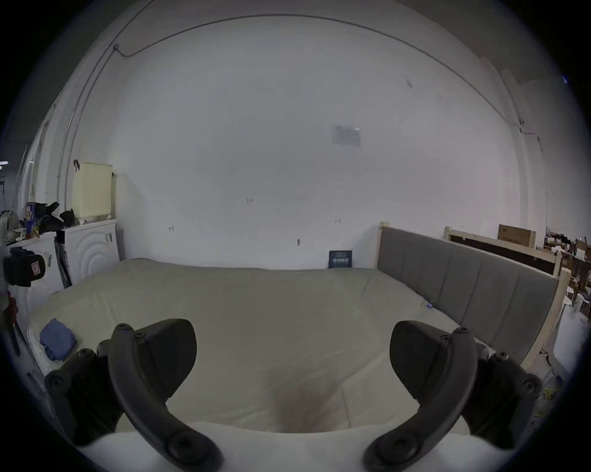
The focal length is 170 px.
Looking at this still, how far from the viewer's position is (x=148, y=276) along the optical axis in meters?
0.816

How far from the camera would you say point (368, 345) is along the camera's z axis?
44.5 centimetres

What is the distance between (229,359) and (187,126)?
1.482 meters

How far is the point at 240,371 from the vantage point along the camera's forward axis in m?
0.352

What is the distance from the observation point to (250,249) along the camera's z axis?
118.2 cm

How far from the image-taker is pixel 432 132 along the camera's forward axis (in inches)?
43.25

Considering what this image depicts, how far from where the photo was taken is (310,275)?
3.464ft

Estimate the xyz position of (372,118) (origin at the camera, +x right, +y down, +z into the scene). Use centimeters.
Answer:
(60.2, -92.3, 107.5)

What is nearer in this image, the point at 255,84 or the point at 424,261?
the point at 424,261

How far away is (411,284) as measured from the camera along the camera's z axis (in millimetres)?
744

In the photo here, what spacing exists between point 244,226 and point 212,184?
374 mm

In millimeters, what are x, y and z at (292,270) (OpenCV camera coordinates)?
(-20, 229, 1144)

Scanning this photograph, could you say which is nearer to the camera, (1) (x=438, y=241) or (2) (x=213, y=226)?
(1) (x=438, y=241)

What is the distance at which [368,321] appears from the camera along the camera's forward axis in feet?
1.853

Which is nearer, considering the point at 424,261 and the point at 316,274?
the point at 424,261

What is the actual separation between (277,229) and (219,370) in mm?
930

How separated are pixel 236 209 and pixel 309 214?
49.7 centimetres

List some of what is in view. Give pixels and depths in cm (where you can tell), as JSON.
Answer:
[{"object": "olive-green bed sheet", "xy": [271, 304], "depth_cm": 71.0}, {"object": "crumpled blue cloth", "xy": [57, 339]}, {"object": "grey headboard", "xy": [463, 286]}]
